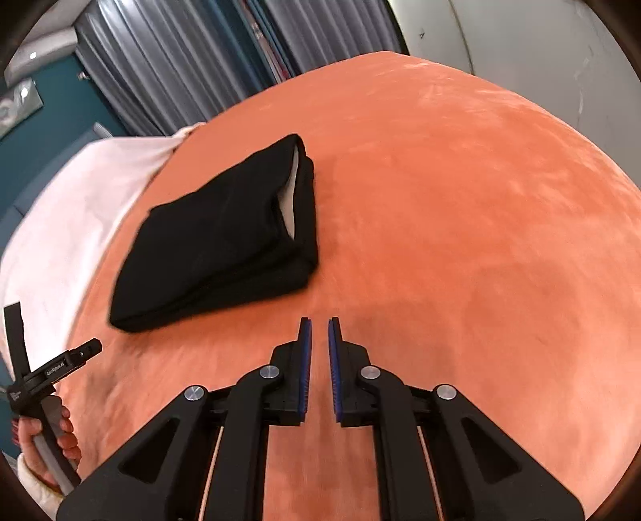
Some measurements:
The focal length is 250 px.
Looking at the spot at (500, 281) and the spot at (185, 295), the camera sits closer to the spot at (500, 281).
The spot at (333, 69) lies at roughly 86.0 cm from the camera.
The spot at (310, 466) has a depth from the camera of 10.8 cm.
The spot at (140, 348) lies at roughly 24.0 cm from the camera.
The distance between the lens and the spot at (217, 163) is 53.2 cm.
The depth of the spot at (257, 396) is 6.4 cm.
